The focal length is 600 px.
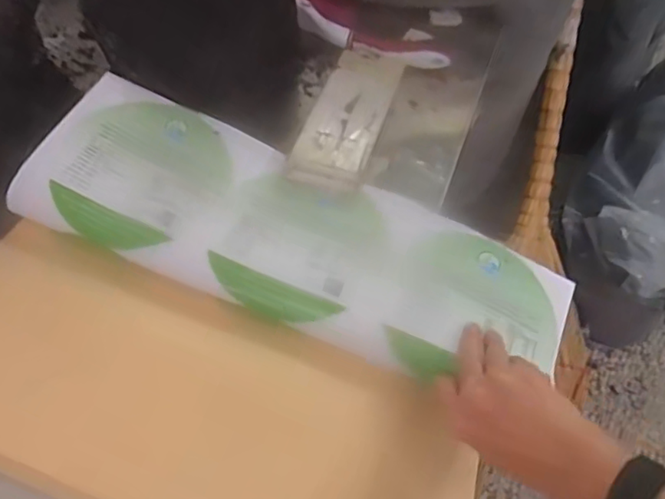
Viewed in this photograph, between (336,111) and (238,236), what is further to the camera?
(336,111)

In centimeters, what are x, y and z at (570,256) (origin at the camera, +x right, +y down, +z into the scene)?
(42.8, 1.3, 109.4)

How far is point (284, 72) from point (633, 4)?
81.2cm

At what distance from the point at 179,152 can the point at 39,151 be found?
0.396 ft

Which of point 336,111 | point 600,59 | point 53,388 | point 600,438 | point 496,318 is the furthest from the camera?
point 600,59

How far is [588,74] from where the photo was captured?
1.179m

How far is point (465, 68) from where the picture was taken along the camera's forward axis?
690 mm

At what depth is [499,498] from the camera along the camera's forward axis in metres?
1.053

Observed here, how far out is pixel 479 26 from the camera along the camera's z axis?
72.4cm

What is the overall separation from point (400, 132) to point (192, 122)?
211 mm

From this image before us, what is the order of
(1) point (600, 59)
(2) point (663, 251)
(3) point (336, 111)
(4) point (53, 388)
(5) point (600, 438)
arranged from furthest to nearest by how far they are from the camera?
(1) point (600, 59), (2) point (663, 251), (3) point (336, 111), (4) point (53, 388), (5) point (600, 438)

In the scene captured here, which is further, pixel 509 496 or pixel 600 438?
pixel 509 496

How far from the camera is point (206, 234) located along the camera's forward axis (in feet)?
1.685

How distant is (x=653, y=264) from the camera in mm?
1024

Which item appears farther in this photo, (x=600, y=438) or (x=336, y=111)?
(x=336, y=111)

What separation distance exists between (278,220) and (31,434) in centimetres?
25.3

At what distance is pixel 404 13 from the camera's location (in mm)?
725

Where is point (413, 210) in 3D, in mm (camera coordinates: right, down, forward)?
(73, -35, 551)

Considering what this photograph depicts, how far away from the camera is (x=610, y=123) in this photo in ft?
4.064

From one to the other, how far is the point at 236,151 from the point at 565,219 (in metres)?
0.776

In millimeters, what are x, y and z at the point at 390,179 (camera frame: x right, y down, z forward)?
(56, -69, 594)

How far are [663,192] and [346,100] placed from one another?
75.6 cm

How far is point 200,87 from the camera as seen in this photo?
0.562 m
